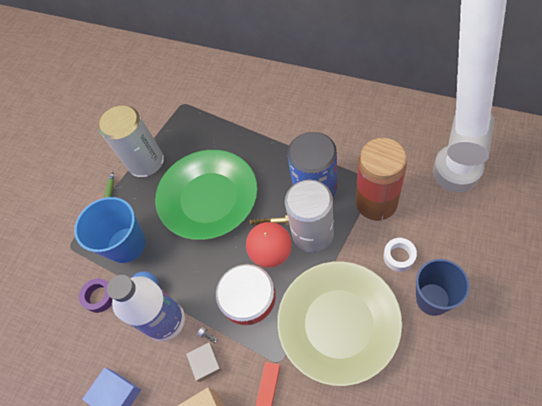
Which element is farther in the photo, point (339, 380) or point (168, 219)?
point (168, 219)

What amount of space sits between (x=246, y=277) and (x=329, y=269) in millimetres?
124

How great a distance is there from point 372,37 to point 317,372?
25.80 inches

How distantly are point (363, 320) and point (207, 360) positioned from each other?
0.228 m

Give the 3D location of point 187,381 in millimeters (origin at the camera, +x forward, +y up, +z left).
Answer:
(679, -253, 117)

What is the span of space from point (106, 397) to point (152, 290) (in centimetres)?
17.1

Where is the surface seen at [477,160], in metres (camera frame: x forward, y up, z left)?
(0.675, 0.063, -0.303)

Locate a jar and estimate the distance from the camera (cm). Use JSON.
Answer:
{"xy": [380, 178], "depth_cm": 63.8}

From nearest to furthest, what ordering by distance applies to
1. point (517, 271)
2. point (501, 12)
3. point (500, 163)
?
1. point (501, 12)
2. point (517, 271)
3. point (500, 163)

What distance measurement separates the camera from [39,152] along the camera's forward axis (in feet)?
2.981

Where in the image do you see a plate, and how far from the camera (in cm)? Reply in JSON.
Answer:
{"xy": [206, 194], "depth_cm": 81.3}

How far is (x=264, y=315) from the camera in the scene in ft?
2.269

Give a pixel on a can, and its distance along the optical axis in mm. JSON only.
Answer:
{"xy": [310, 215], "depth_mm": 638}

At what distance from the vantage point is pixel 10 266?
804mm

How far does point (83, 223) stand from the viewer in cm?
73.8

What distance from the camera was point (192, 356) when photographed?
0.673 metres

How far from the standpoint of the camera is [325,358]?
2.167ft

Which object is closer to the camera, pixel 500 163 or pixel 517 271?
pixel 517 271

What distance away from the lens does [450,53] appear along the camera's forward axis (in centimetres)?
90.2

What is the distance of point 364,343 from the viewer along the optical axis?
2.178ft
